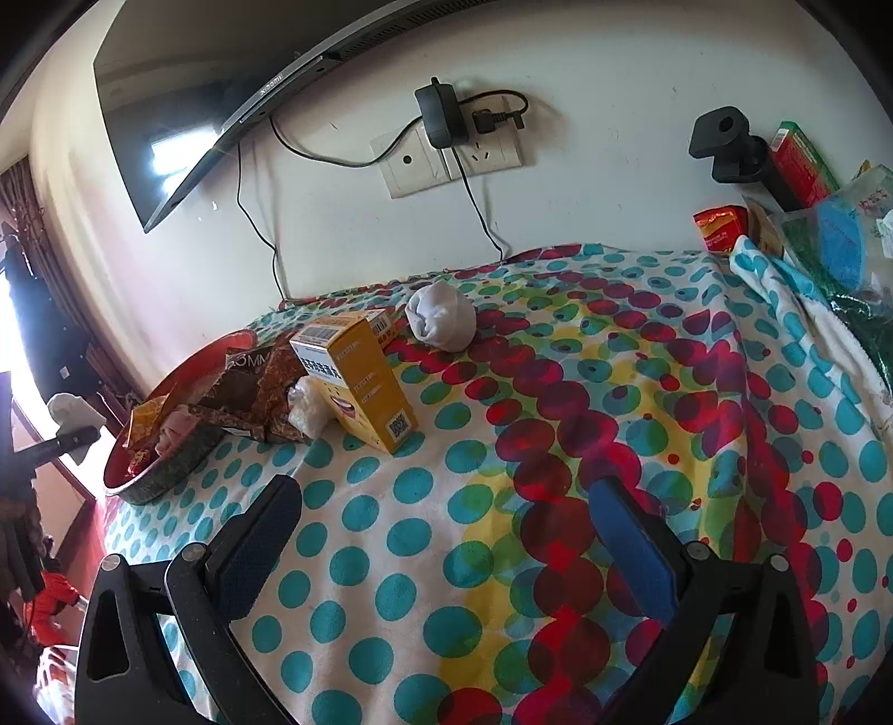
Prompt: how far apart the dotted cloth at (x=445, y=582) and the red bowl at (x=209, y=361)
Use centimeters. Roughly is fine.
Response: approximately 55 centimeters

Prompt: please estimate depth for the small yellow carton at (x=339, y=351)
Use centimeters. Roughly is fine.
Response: approximately 17 centimeters

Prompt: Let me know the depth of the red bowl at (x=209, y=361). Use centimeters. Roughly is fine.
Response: approximately 49 centimeters

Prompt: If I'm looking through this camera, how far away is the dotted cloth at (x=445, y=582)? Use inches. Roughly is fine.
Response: approximately 5 inches

